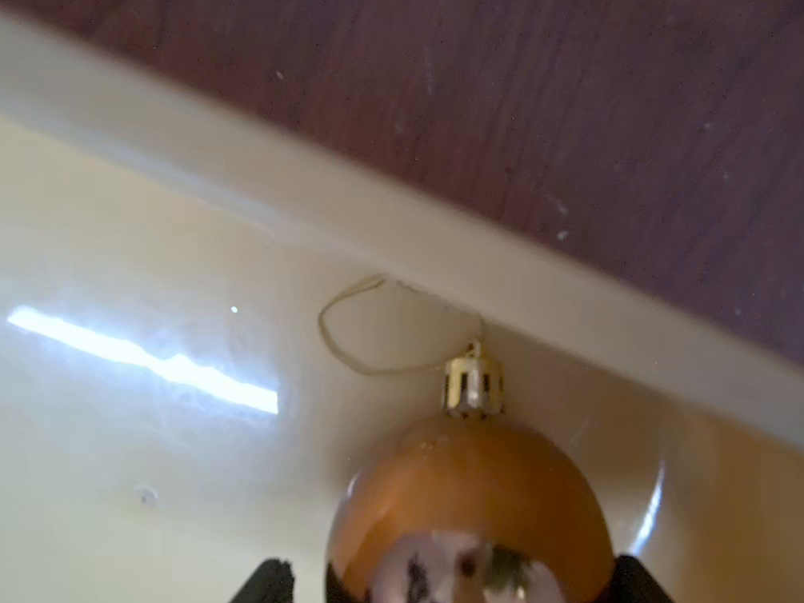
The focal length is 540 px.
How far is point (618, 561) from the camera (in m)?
0.091
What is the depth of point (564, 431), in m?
0.116
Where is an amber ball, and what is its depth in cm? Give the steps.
Location: (471, 545)
Endpoints: (326, 578), (609, 594)
Span in pixels = sqrt((609 - 326)**2 + (594 - 578)**2) = 283 px
Real span ~ 4.3 cm
Distance from the camera = focal length * real span / span in pixels = 540 * 4.3 / 283 = 8.2 cm
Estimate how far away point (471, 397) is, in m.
0.106
